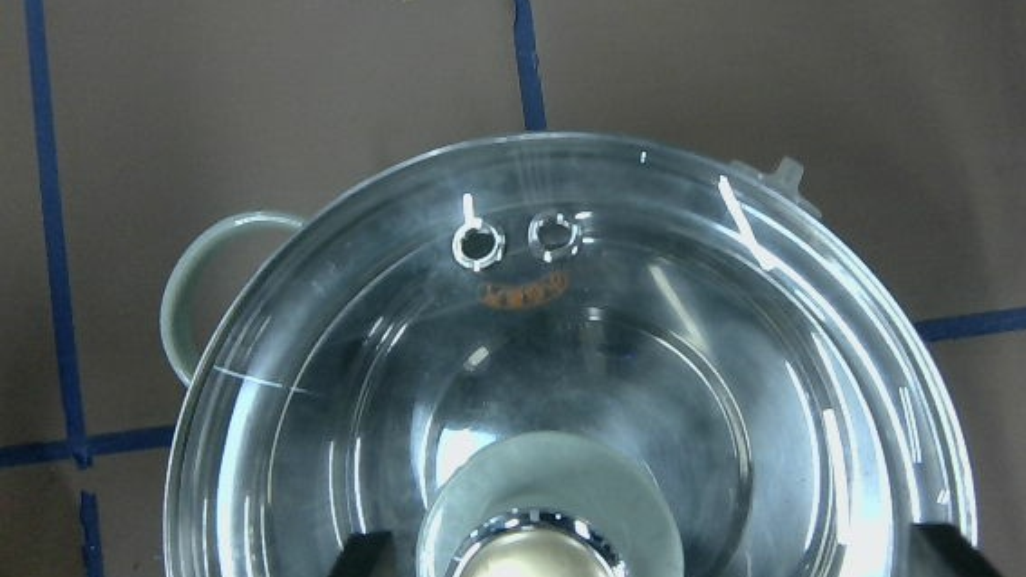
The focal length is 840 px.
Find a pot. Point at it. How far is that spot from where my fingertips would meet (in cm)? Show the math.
Where the fingertips would meet: pixel (644, 545), depth ≈ 16.0 cm
Pot: pixel (645, 427), depth ≈ 34.7 cm
Ahead = object depth − fingertip depth = 34.7 − 16.0 = 18.7 cm
Right of the fingertips ≈ 1.4 cm
Down from the fingertips ≈ 1.9 cm
Distance = √(ahead² + right² + down²) = √(18.7² + 1.4² + 1.9²) = 18.8 cm
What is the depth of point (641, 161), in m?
0.266
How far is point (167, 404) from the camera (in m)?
0.404
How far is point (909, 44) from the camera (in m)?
0.389
